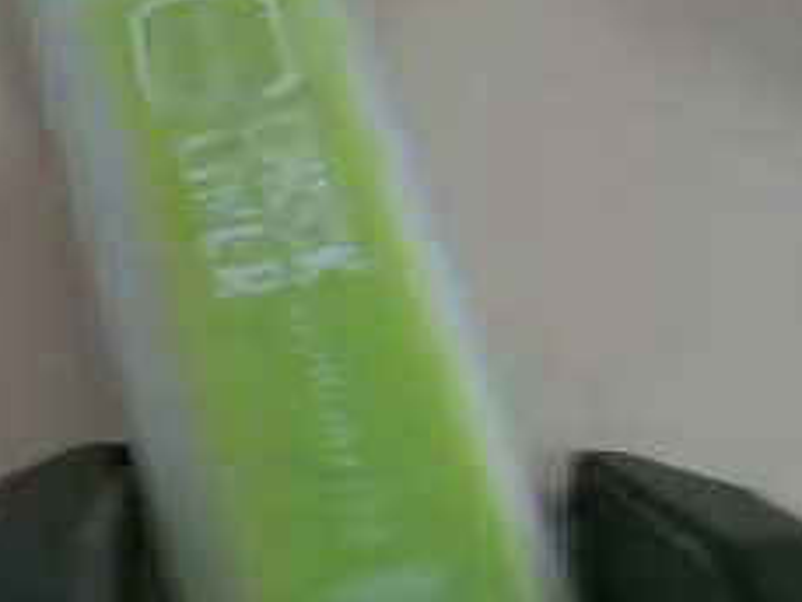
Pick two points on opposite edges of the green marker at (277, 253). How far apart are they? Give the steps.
Physical size ~ 2.5 cm
Edge pixels: (98, 300), (430, 214)
Size in the image = sqrt((430 - 98)**2 + (300 - 214)**2) = 343 px
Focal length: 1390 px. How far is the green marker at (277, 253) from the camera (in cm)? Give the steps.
Distance = focal length * physical size / size in the image = 1390 * 2.5 / 343 = 10.1 cm
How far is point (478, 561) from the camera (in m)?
0.09
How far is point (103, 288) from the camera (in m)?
0.10
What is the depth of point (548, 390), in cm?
10.5
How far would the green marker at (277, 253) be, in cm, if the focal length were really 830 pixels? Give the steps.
Distance = focal length * physical size / size in the image = 830 * 2.5 / 343 = 6.0 cm
